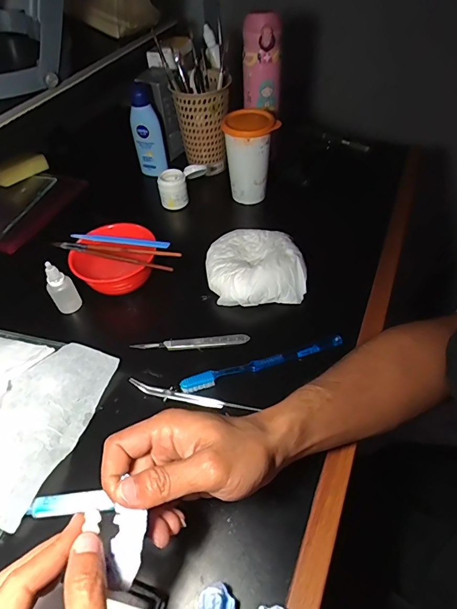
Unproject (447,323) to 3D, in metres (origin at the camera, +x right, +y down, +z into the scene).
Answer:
(0.215, 0.019, 0.384)

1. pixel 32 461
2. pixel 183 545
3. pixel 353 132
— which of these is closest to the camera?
pixel 183 545

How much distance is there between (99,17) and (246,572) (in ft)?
2.601

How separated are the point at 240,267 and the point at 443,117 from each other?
1.564 feet

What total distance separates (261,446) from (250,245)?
0.303 metres

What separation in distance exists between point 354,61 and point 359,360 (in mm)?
669

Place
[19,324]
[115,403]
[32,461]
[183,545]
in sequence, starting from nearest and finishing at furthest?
[183,545] → [32,461] → [115,403] → [19,324]

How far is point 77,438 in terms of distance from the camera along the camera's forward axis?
0.394m

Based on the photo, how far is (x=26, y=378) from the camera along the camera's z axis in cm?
41.8

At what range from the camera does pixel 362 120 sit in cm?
89.1

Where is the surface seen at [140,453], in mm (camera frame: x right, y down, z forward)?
(-63, 107, 281)

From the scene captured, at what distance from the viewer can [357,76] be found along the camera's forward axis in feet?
2.540

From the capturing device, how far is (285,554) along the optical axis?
323 millimetres

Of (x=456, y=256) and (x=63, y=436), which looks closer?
(x=63, y=436)

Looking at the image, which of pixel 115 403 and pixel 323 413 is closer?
pixel 323 413

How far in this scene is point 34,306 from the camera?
53.3 cm

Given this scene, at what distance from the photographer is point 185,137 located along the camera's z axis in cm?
66.5

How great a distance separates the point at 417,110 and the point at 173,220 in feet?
1.505

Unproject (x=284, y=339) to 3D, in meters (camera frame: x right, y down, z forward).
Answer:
(0.080, 0.051, 0.559)

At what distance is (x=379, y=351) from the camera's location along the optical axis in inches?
14.15

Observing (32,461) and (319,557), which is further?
(32,461)

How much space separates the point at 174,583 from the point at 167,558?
1.8 centimetres

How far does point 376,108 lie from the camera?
0.784 metres
